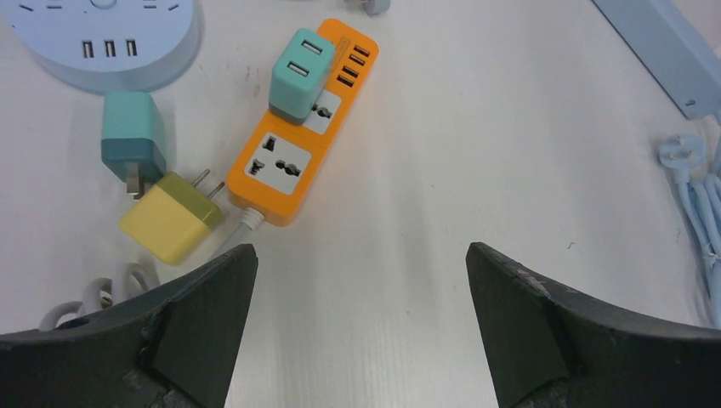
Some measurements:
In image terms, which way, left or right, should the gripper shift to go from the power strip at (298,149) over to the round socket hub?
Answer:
left
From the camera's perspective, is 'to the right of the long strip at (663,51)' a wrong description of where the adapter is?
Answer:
yes
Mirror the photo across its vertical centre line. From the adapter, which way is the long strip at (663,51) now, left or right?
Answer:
left
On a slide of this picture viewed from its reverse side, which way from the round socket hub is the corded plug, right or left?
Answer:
left
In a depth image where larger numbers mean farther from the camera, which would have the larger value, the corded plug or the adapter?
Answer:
the corded plug
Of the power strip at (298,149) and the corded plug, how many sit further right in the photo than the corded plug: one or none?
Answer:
none
